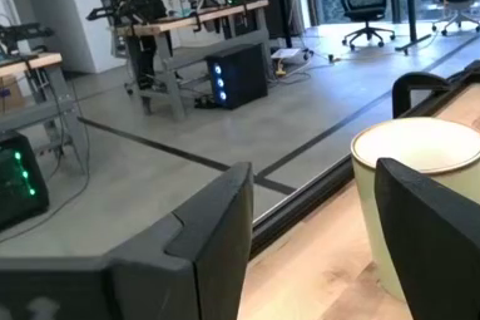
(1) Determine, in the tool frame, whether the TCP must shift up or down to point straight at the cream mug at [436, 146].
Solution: down
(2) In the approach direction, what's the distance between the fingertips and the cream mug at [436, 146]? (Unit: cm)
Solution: 16.0 centimetres
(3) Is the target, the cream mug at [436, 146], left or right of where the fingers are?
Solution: right
